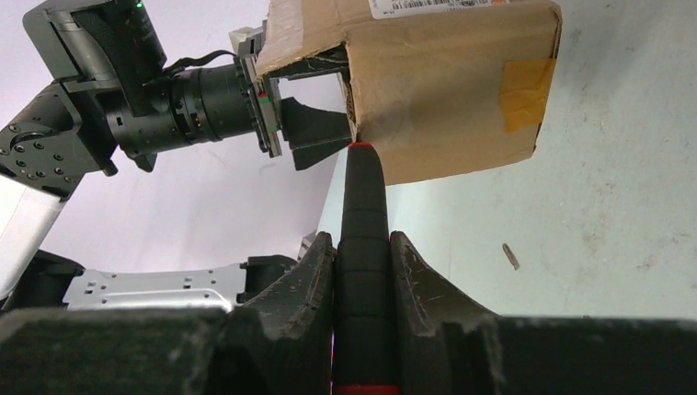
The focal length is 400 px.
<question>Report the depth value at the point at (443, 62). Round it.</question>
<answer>0.20 m.</answer>
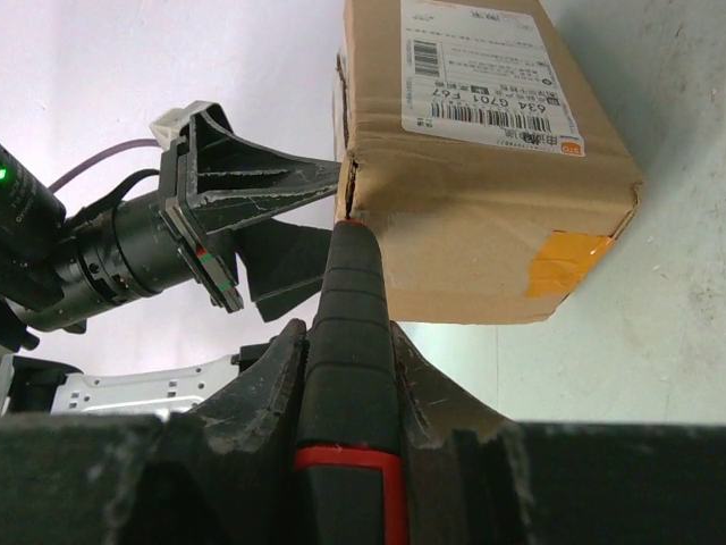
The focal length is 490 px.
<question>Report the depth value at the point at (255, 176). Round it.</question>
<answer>0.25 m.</answer>
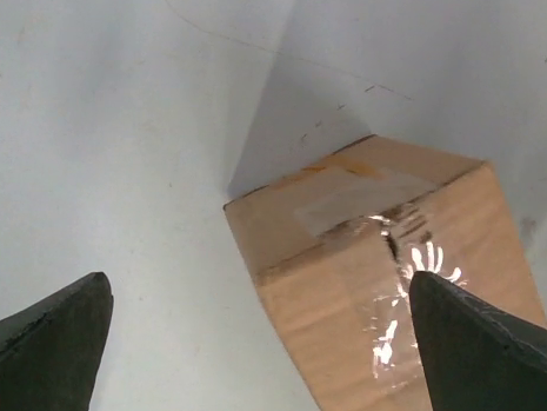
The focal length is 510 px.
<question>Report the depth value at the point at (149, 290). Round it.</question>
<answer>0.30 m.</answer>
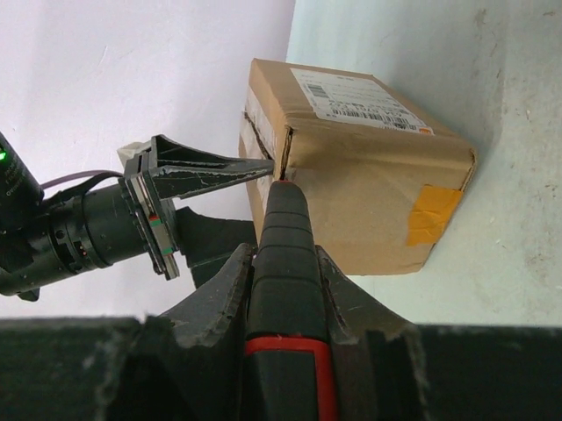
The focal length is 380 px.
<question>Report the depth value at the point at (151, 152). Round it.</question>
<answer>0.27 m.</answer>
